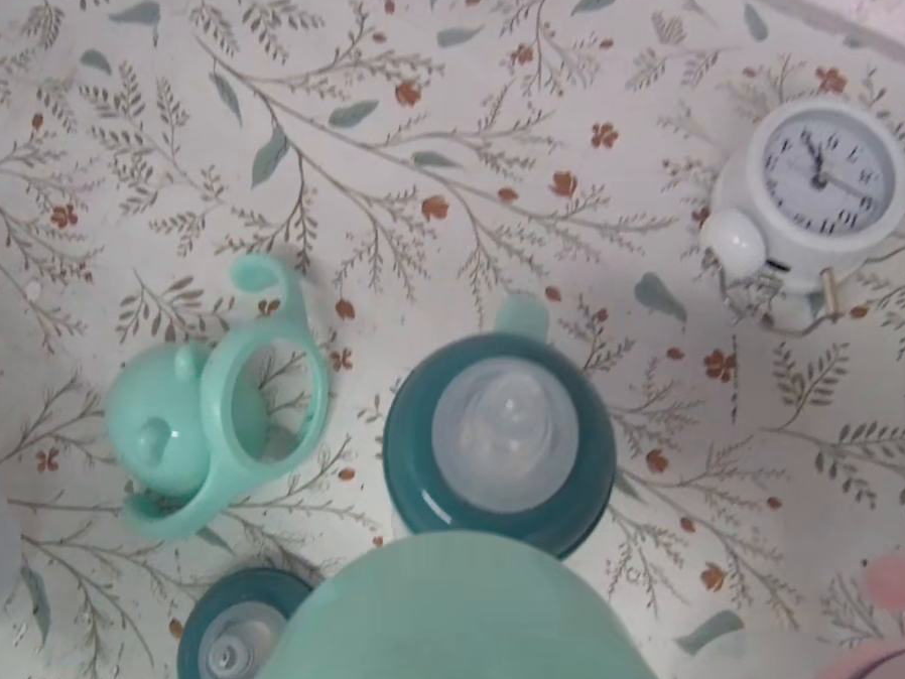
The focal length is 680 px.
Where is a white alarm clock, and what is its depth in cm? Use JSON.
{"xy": [809, 194], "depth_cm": 34.6}
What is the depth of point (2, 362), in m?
0.35
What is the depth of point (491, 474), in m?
0.19
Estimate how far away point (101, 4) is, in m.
0.42
